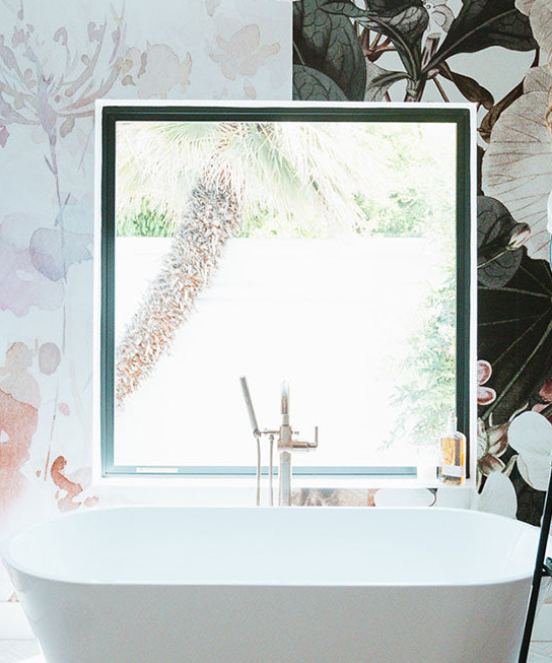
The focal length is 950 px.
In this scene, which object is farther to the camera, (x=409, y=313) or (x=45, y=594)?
(x=409, y=313)

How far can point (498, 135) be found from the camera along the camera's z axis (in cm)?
341

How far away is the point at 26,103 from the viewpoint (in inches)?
138

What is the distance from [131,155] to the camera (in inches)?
144

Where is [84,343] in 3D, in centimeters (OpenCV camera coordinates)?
(-69, 5, 349)

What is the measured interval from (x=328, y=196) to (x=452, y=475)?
115 cm

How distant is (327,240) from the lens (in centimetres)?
365

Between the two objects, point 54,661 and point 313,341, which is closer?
point 54,661

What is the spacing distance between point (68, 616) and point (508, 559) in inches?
52.6

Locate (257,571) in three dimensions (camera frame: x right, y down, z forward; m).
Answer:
(-0.06, 0.81, 3.21)

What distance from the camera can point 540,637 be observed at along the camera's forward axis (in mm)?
3371

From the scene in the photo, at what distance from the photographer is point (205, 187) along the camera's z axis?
12.0 ft

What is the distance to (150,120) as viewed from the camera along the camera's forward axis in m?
3.65

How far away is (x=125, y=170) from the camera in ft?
12.0

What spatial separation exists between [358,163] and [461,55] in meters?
0.54

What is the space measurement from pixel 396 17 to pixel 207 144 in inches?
32.9

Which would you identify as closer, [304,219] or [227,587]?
[227,587]

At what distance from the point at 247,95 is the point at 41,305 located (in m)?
1.06

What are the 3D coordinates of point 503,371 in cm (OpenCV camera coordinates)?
(83, 14, 344)

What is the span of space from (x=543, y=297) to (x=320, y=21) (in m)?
1.28

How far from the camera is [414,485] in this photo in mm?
3436
